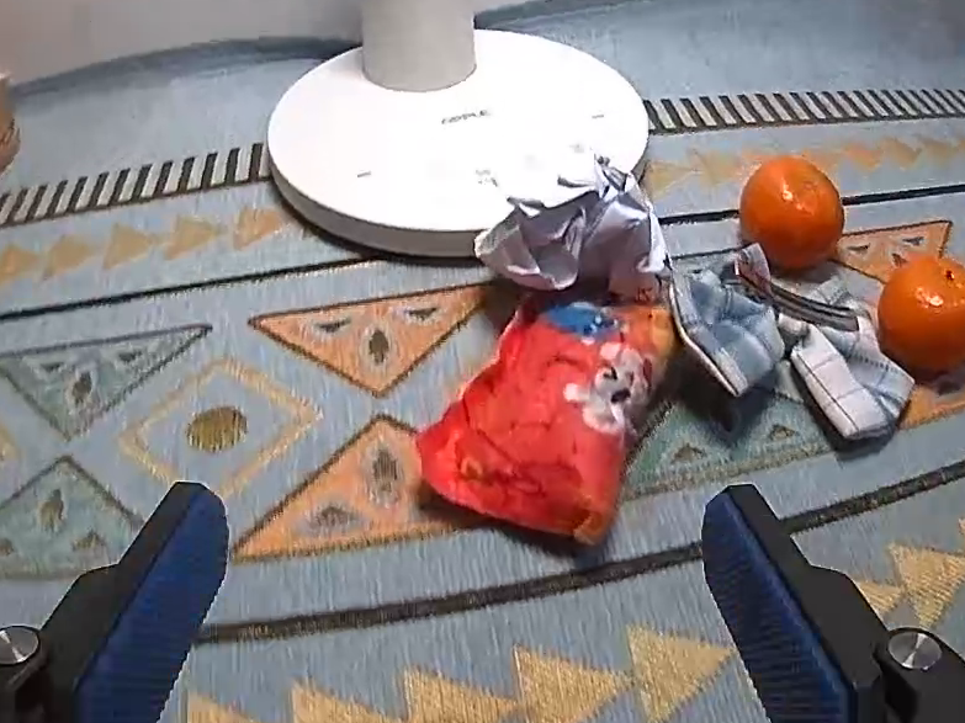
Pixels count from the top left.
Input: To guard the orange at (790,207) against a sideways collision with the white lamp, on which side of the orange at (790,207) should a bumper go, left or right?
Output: left
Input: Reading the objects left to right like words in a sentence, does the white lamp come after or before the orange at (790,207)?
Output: before
